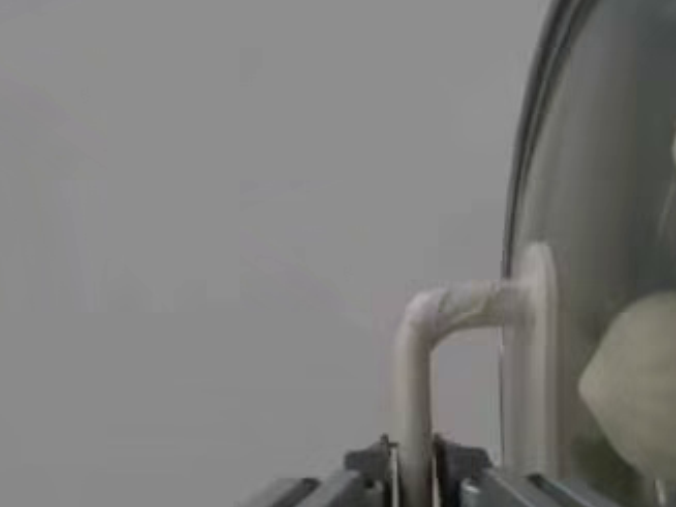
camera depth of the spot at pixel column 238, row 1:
504mm
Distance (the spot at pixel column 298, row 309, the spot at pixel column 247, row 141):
127mm
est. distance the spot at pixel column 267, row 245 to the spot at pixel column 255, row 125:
87mm
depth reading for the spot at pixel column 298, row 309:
501mm
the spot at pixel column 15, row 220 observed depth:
510mm
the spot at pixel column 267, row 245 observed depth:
503mm
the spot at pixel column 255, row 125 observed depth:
503mm
